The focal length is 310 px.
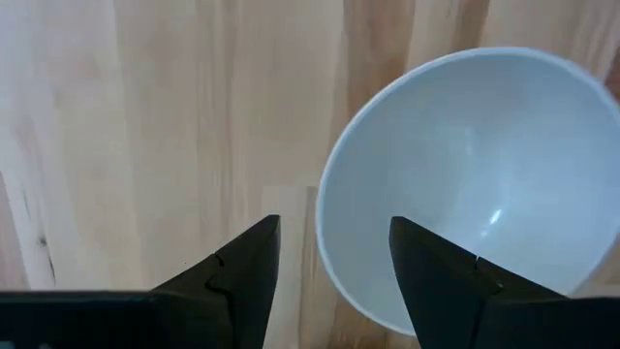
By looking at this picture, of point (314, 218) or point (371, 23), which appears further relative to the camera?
point (314, 218)

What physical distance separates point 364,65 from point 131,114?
0.151 m

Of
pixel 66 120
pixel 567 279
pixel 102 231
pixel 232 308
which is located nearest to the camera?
pixel 232 308

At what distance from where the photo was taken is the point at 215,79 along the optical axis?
19.4 centimetres

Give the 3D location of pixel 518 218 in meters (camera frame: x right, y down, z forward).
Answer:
(0.125, 0.025, 0.189)

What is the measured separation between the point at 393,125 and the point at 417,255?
116 millimetres

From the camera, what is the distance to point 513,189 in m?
0.189

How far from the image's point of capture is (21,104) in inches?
7.69

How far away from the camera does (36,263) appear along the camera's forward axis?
0.229 m

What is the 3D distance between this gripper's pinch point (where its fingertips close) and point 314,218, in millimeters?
116

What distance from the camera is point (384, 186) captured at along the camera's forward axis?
0.202 metres

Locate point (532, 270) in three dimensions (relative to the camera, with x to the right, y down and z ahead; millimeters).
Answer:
(129, 55, 182)

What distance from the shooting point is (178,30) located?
0.185 m

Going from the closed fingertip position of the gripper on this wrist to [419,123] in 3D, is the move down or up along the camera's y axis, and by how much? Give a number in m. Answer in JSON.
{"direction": "up", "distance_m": 0.051}

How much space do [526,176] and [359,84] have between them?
112mm

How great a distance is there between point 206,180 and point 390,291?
0.456 ft

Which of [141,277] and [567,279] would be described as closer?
[567,279]

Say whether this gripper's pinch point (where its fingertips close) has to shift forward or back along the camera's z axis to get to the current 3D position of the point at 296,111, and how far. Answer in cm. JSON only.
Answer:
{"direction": "forward", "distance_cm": 9.2}

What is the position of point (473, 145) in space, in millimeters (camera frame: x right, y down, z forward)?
(99, -19, 192)

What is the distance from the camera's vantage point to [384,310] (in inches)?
7.00

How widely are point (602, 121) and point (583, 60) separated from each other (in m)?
0.087

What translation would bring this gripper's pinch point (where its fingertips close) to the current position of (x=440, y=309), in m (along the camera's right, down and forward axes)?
(0.020, 0.012, -0.037)

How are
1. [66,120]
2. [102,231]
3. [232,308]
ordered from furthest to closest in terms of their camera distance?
[102,231] > [66,120] > [232,308]

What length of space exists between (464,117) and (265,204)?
0.452 ft

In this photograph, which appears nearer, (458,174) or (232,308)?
(232,308)

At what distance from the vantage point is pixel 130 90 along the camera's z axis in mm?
195

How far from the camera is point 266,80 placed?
0.641ft
